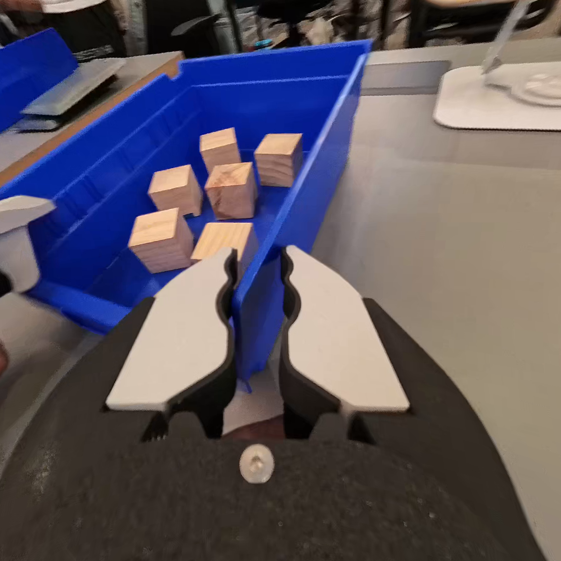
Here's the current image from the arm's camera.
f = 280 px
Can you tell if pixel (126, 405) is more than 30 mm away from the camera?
yes

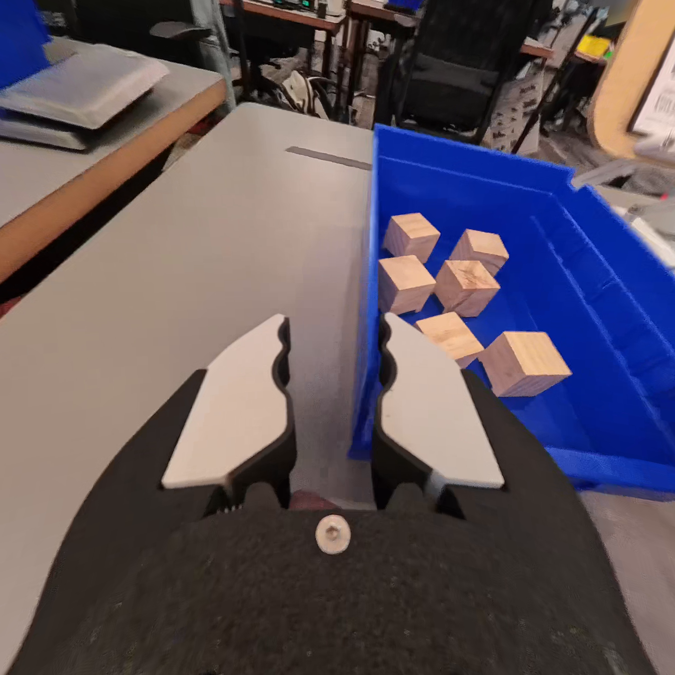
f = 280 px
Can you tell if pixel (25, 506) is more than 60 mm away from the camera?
yes

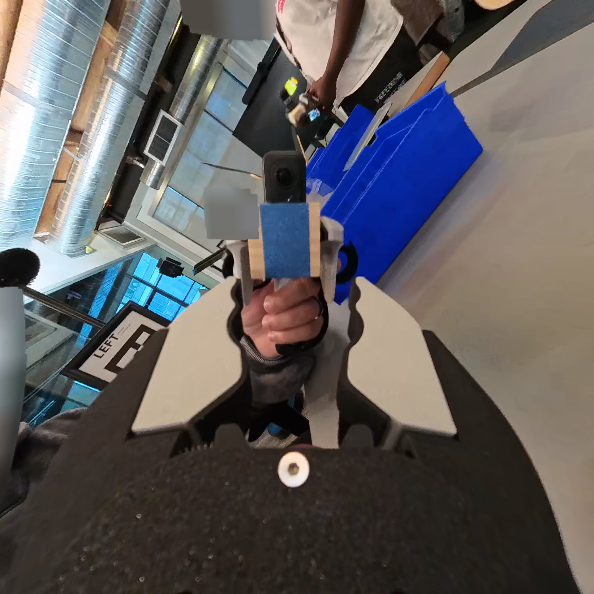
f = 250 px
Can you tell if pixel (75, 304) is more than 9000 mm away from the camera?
no

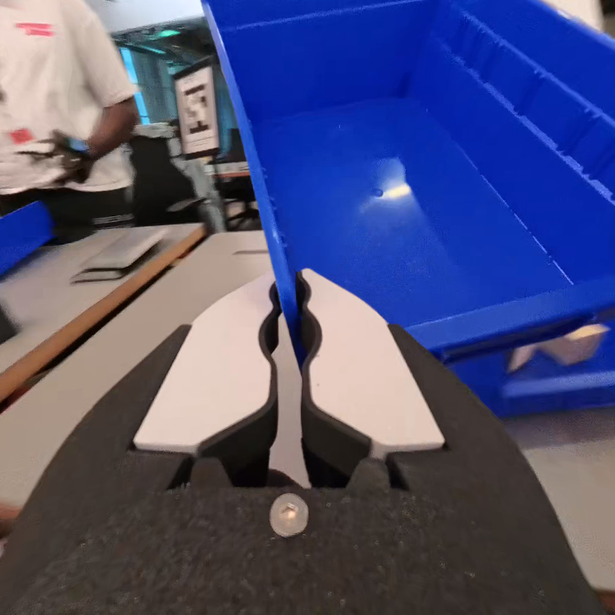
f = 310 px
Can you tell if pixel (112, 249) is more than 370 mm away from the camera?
yes

